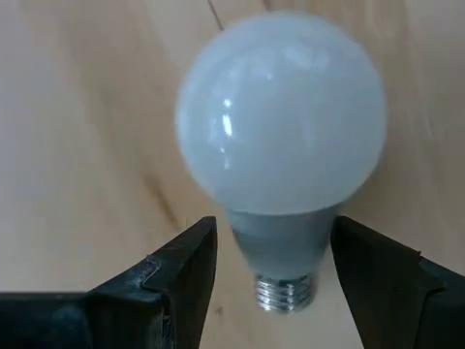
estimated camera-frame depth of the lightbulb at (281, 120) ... 3.2 in
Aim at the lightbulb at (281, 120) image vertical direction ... up
